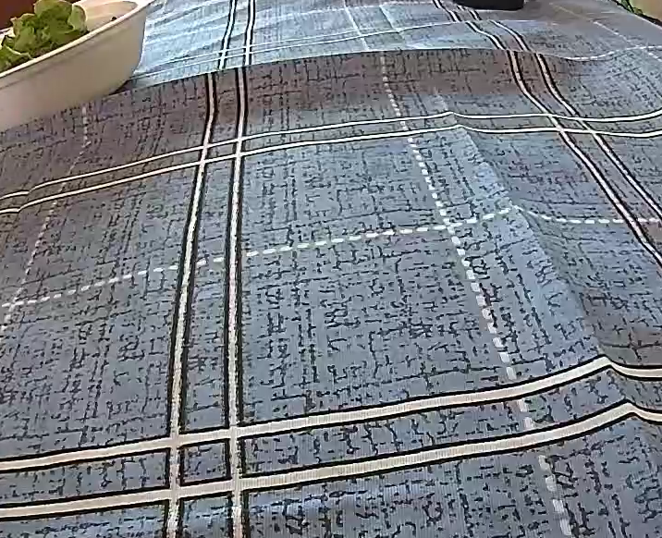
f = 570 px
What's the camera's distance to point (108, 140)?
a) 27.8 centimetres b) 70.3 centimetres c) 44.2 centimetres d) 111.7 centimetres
a) 27.8 centimetres
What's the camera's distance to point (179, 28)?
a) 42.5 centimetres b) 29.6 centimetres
a) 42.5 centimetres
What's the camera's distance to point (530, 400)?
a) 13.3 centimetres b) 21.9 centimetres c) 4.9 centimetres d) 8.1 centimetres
a) 13.3 centimetres
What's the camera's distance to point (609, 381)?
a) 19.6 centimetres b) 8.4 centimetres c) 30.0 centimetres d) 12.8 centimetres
d) 12.8 centimetres
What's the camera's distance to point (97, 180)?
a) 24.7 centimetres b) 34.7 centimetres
a) 24.7 centimetres
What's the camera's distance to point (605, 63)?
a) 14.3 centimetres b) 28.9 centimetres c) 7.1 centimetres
b) 28.9 centimetres
